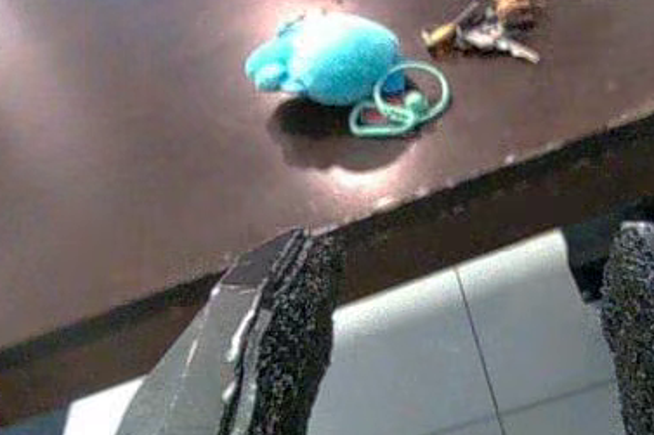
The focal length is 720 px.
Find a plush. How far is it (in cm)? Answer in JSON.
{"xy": [330, 56], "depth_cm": 38.3}
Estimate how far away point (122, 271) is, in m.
0.35
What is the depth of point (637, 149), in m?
0.33
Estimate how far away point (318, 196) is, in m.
0.35
